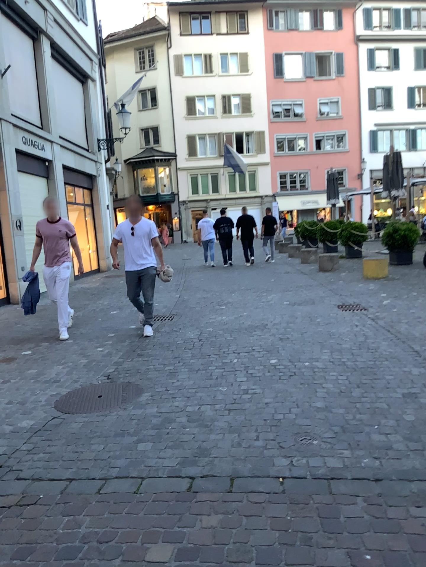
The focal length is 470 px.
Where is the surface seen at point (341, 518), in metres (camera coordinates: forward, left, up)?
(2.02, -0.55, -1.03)

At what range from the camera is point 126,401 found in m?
3.69

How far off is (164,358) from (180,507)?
263cm

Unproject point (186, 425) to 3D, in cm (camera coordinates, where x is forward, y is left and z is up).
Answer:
(312, 17, -98)

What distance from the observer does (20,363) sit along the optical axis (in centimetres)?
489

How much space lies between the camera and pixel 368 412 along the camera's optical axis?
310 centimetres

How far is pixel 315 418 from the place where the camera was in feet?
10.0

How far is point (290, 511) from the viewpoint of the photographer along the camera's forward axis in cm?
209

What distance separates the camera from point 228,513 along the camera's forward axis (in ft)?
6.91

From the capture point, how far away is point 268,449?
269 cm

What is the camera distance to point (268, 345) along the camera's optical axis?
4.91m

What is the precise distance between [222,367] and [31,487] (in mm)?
2113

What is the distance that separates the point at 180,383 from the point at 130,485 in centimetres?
159

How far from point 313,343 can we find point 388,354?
2.54 ft

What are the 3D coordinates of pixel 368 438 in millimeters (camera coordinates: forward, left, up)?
(2730, -903, -933)

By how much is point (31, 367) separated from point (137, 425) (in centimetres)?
202

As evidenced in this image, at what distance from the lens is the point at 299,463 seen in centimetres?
251
